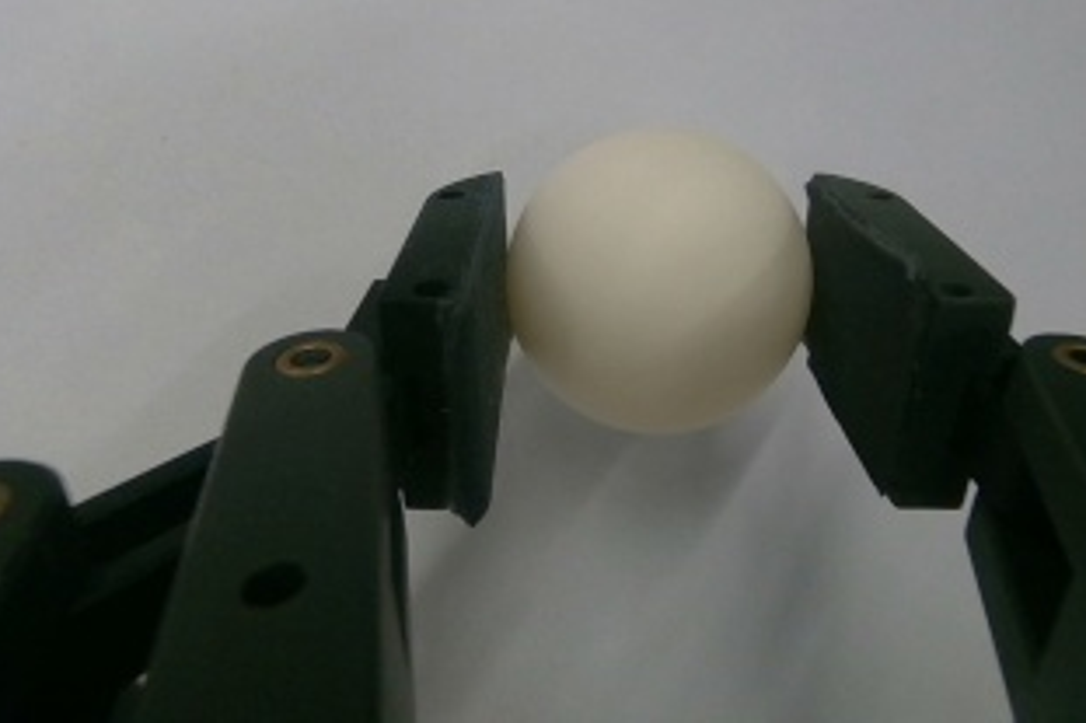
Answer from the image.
The physical width of the white ball comes out to 4 cm.
